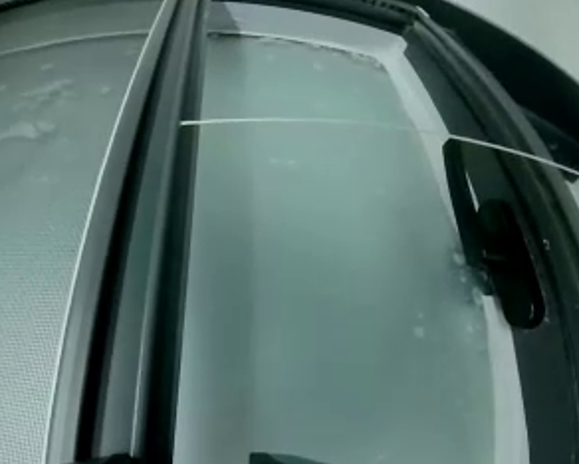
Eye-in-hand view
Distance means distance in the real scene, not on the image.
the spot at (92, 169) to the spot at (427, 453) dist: 402 mm
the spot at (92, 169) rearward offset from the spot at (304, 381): 62 mm
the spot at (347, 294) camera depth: 258 mm
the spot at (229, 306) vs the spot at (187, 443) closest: the spot at (187, 443)
